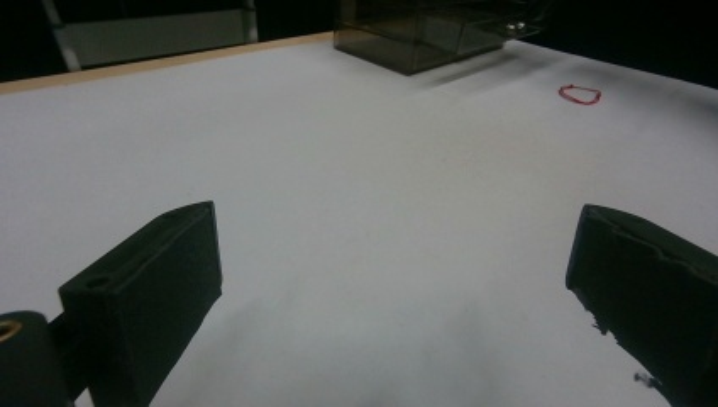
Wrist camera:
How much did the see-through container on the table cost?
Can't tell from the photo.
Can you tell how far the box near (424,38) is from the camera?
16.2 inches
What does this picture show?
It shows a white tabletop seen between two dark gripper fingers, with a see-through container near the far edge and a small red loop on the surface.
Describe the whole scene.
Two dark gripper fingers reach in from the left and right over a mostly empty white surface. A smoky, see-through container sits near the far edge, with a small red loop-shaped outline to its right. The background beyond the table is mostly dark.
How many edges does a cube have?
A cube has 12 edges.
